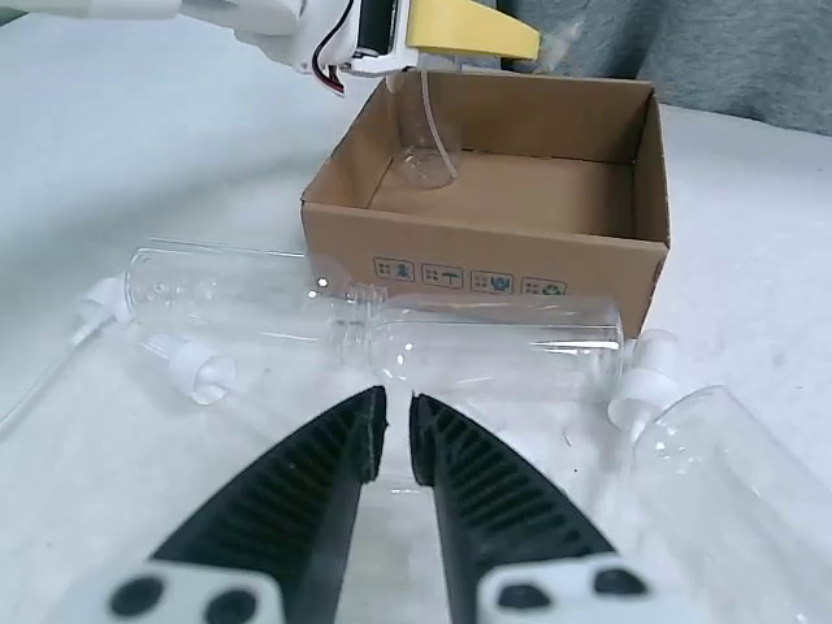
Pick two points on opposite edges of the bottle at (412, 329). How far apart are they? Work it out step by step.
Physical size ~ 25.0 cm
Edges: (126, 288), (620, 360)
Size in the image = sqrt((620 - 126)**2 + (360 - 288)**2) = 499 px
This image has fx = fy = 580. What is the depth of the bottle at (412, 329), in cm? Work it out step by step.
Distance = focal length * physical size / size in the image = 580 * 25.0 / 499 = 29.1 cm
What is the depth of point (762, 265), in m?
0.312
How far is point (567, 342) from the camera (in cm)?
27.1
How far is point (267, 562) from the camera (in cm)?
8.2
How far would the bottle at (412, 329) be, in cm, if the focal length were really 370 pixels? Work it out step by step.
Distance = focal length * physical size / size in the image = 370 * 25.0 / 499 = 18.5 cm
